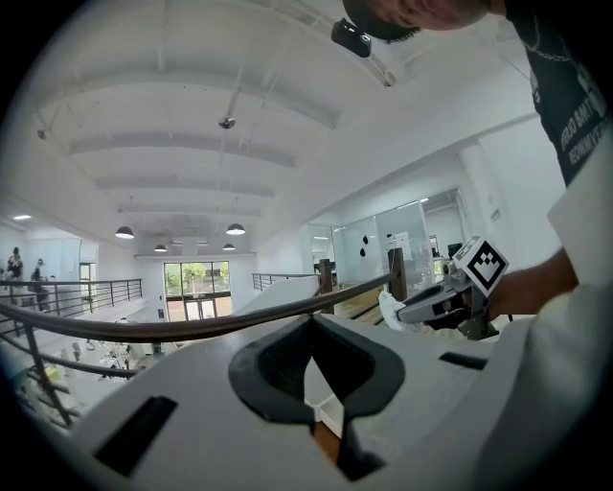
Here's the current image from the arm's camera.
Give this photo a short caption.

Gripper view beside a balcony railing

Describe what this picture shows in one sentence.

A fisheye view from a gripper on an upper level of a bright white hall, with a curved railing, hanging lamps, and a person at the right holding a device with a black-and-white square marker.

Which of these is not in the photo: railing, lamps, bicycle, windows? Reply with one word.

Bicycle

which is nearer, the point located at (391, 310) or the point at (374, 258)

The point located at (391, 310)

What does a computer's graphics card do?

It produces the images that are shown on the screen.

distance from camera to the point at (180, 231)? (Unit: centimeters) Roughly is fine.

505 cm

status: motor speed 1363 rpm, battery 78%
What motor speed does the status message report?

The motor speed is reported as 1363 rpm.

